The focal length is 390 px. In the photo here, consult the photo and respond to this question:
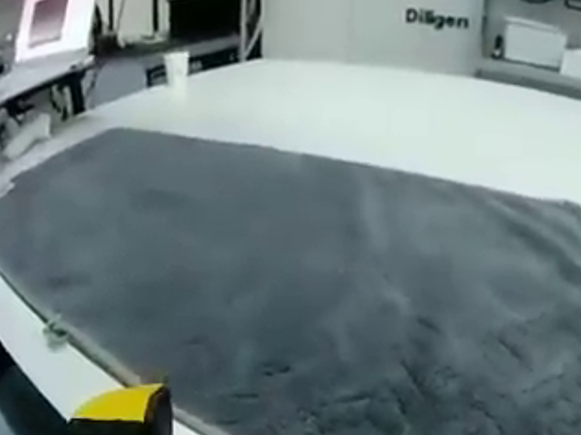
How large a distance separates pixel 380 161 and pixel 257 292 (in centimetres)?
25.6

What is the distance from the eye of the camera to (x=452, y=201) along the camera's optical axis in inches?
13.67

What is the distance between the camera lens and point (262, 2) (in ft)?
8.967

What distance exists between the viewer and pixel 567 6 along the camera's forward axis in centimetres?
186.2

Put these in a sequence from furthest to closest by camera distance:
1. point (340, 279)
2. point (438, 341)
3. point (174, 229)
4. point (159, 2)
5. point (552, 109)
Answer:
point (159, 2), point (552, 109), point (174, 229), point (340, 279), point (438, 341)

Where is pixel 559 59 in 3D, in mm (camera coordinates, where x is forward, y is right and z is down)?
(1786, 1554, -978)

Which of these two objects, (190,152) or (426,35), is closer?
(190,152)

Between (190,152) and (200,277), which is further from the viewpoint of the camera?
(190,152)

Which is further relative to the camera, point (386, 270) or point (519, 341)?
point (386, 270)

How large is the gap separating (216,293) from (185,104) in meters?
0.611

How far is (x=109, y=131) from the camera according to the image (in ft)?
2.052

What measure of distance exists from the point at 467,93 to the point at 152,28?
15.409ft

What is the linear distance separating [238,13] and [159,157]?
10.356ft

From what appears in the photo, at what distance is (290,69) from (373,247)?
36.83 inches

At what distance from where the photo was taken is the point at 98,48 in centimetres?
280.1

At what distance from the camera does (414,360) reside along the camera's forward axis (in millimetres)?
195

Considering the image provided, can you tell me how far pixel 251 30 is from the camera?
9.329ft

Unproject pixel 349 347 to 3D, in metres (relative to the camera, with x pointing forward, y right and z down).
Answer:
(0.209, 0.031, 0.073)

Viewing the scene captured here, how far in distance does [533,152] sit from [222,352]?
0.496m

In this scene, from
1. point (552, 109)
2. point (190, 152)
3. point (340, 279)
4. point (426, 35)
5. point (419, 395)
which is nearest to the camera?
point (419, 395)

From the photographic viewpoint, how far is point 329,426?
16.6 cm

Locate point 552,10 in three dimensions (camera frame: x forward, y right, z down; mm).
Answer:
(1933, 1685, -1458)

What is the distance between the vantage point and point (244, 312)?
243 mm
